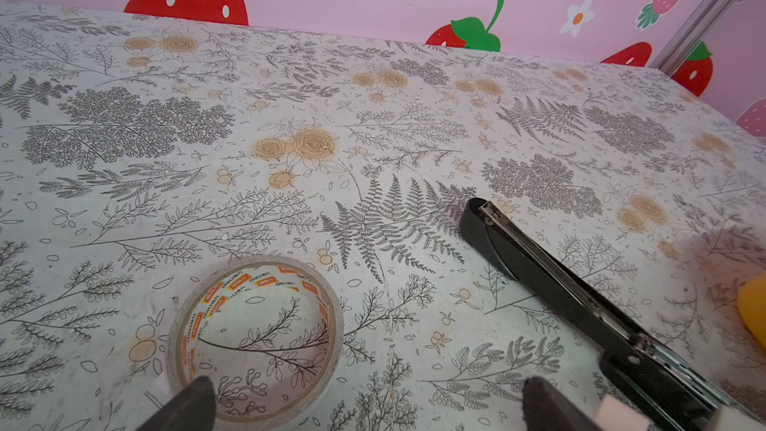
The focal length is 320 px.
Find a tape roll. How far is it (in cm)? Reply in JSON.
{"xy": [257, 331], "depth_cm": 19.5}
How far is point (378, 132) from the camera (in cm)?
34.3
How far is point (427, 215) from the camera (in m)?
0.281
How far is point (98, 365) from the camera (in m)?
0.169
